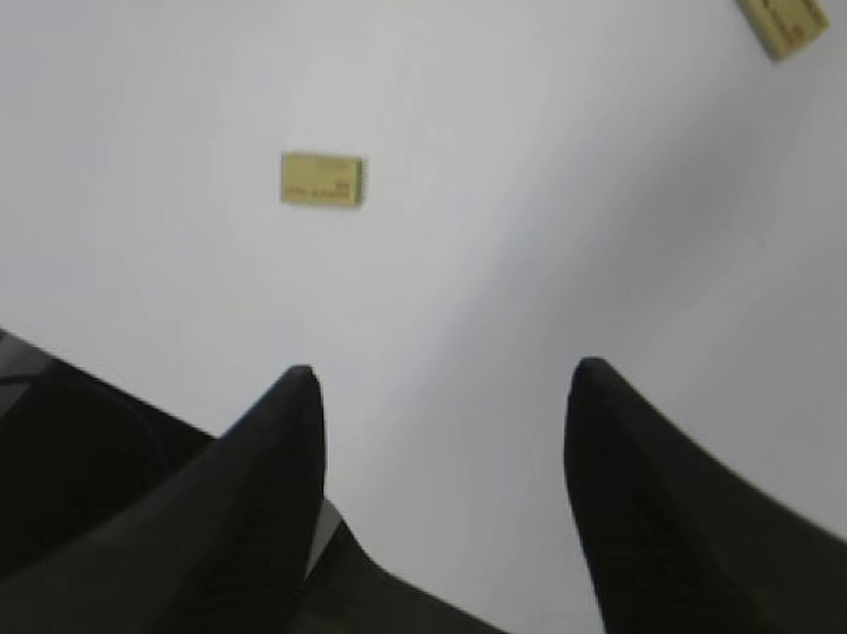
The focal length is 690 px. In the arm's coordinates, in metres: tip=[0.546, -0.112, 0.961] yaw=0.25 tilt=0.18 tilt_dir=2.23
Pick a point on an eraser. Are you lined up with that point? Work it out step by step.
Eraser: at (780, 4)
Where the gripper would land: (469, 219)
Gap right in the image ≈ 0.120 m
Gap up in the image ≈ 0.085 m
Image right, in the arm's axes = (cos(yaw), sin(yaw)) = (cos(0.25), sin(0.25)) = (0.969, 0.247)
Image up, in the arm's axes = (-sin(yaw), cos(yaw)) = (-0.247, 0.969)
Move = gap right × image right + gap up × image up = 0.120 × (0.969, 0.247) + 0.085 × (-0.247, 0.969) = (0.095, 0.112) m
New position = tip + move = (0.546, -0.112) + (0.095, 0.112) = (0.641, 0.000) m
Distance to move = √(0.095² + 0.112²) = 0.147 m
Lined up (within 0.02 m)? 0.147 ≥ 0.02, so no
